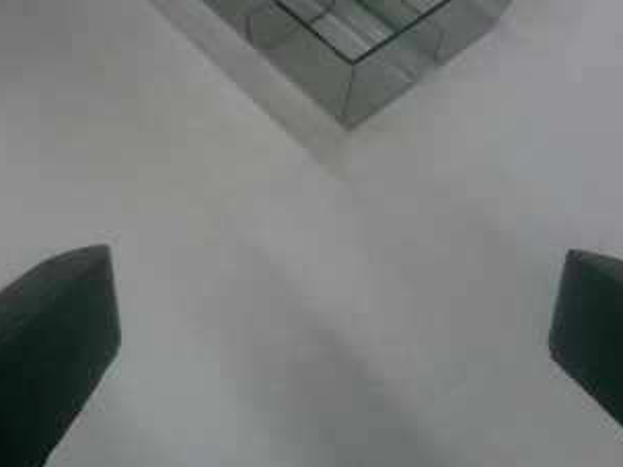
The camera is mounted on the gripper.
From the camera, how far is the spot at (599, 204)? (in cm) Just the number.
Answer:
19.5
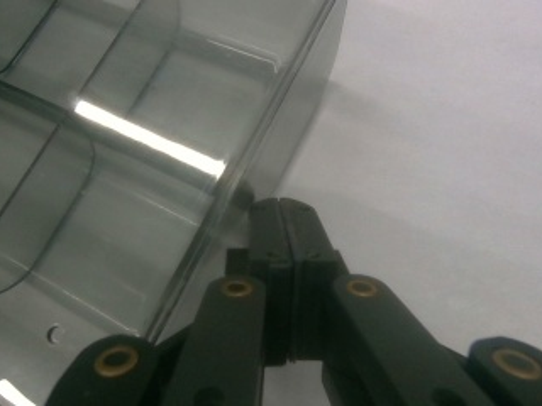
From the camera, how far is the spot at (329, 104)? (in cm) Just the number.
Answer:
13.3
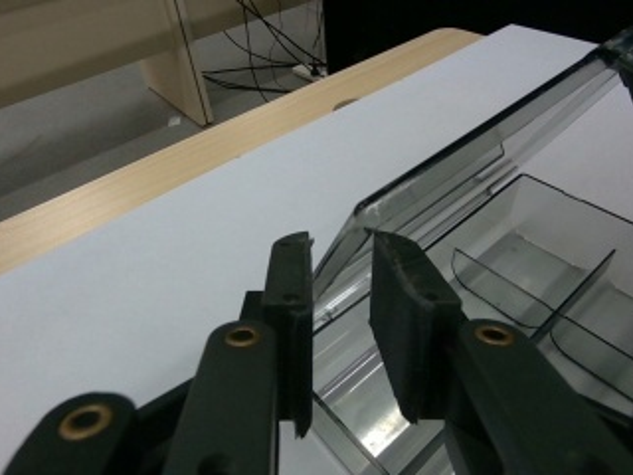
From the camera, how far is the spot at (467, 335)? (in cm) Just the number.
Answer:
6.7
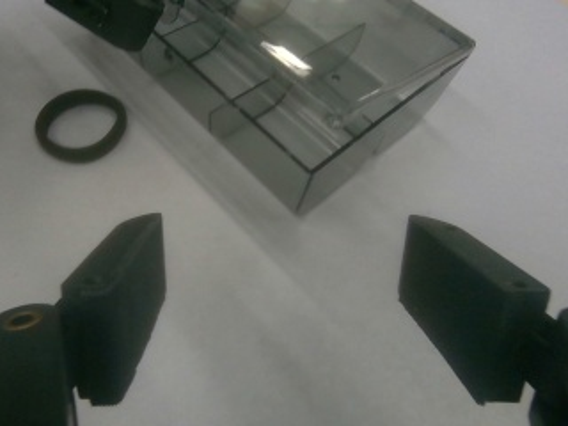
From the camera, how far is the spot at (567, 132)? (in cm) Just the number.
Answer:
26.0
